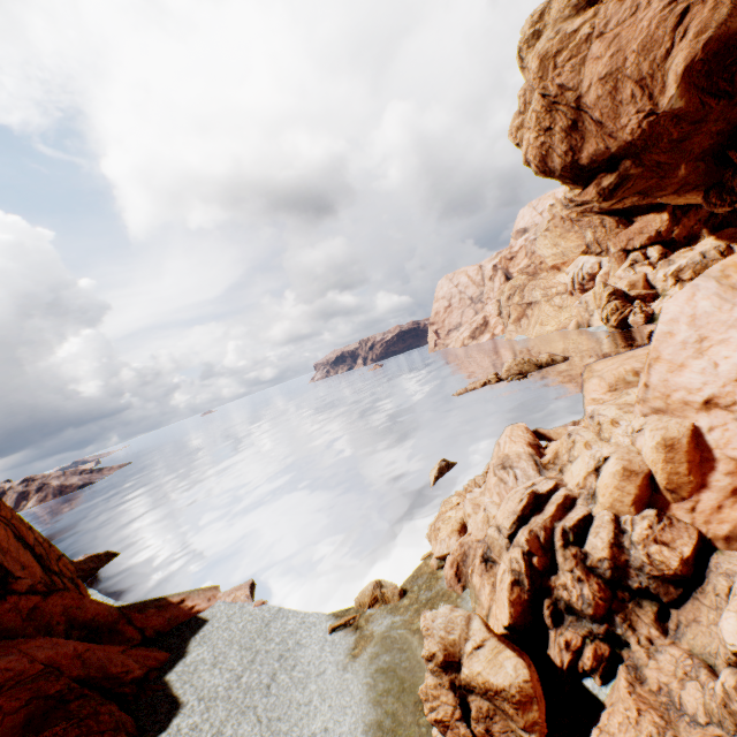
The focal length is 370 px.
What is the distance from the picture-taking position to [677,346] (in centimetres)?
1075

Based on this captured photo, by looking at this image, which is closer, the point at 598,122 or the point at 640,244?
the point at 598,122

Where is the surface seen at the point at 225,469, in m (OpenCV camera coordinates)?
(-25.07, 17.62, 64.44)

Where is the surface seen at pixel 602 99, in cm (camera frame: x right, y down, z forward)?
(1957, -2246, 3078)

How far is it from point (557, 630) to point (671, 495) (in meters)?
5.27

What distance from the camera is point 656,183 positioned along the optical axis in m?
34.7

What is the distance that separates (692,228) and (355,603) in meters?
78.7

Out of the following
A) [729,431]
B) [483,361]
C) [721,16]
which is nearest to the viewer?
[729,431]

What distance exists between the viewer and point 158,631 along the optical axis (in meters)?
19.9

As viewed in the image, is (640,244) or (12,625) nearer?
(12,625)

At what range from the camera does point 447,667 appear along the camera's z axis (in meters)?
10.4

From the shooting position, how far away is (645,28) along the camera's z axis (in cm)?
2705

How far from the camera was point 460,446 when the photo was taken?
35.0 meters

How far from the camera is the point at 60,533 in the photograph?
2395 inches

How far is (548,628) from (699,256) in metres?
67.0

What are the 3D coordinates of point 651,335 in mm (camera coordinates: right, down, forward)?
(38311, -4448, 49938)

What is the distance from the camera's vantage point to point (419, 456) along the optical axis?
1427 inches

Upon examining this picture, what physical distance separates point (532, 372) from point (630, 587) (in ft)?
150

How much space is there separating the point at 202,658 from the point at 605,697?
627 inches

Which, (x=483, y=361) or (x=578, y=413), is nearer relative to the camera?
(x=578, y=413)

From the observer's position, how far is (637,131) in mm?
30094

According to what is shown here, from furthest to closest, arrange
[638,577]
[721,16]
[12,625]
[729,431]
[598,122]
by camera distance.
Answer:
[598,122] → [721,16] → [12,625] → [638,577] → [729,431]

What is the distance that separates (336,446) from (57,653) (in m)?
38.3
